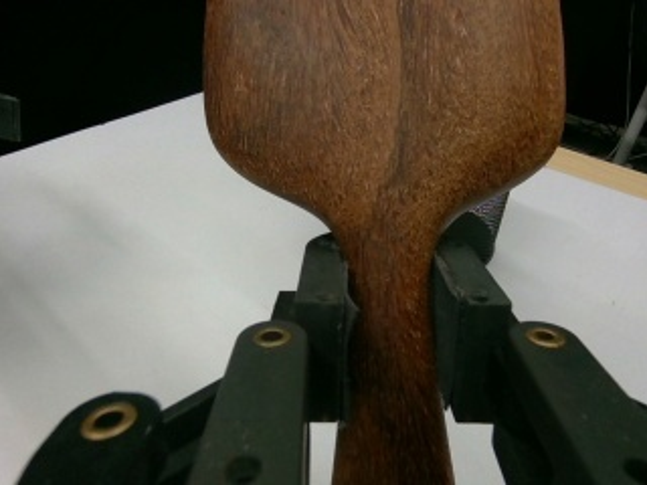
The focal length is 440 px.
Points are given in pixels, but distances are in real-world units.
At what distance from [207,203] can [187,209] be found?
0.017 m

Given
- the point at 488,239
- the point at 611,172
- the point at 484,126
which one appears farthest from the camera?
the point at 611,172

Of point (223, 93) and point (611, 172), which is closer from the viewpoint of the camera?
point (223, 93)

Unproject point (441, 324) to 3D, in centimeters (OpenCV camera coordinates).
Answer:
(2.1, 1.5, 7.8)

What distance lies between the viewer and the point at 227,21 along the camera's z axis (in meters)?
0.078

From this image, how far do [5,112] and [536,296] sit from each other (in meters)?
0.337

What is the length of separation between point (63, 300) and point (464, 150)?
0.958 ft

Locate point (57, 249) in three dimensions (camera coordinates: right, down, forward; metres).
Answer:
(-0.192, 0.005, 0.328)

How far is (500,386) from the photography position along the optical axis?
0.224 feet

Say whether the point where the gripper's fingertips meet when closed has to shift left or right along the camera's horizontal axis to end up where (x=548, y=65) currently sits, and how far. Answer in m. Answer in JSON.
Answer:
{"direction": "right", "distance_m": 0.024}

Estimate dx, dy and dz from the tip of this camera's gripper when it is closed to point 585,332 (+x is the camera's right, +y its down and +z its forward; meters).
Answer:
(0.144, 0.048, 0.146)

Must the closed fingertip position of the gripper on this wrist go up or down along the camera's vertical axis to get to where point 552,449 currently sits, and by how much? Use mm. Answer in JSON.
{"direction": "down", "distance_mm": 18}

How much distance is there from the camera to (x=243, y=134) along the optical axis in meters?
0.076

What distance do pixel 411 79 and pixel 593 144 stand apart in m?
1.986

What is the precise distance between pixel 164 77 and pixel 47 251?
0.702m

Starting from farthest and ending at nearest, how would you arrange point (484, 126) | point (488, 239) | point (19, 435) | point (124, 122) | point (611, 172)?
point (124, 122)
point (611, 172)
point (488, 239)
point (19, 435)
point (484, 126)

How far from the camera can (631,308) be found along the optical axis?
0.892ft

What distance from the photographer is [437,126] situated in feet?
0.236

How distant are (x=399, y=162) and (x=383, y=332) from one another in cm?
3.1

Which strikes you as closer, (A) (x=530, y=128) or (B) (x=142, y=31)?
(A) (x=530, y=128)

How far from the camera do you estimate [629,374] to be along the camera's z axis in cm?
23.4

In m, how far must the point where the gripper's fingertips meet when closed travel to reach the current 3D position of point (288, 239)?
0.226

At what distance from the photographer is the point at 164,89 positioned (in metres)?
0.935

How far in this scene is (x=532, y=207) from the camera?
14.23 inches

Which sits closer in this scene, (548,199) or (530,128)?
(530,128)

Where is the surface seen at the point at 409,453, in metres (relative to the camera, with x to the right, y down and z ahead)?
(0.015, 0.036, 0.073)

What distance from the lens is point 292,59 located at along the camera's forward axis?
0.074 metres
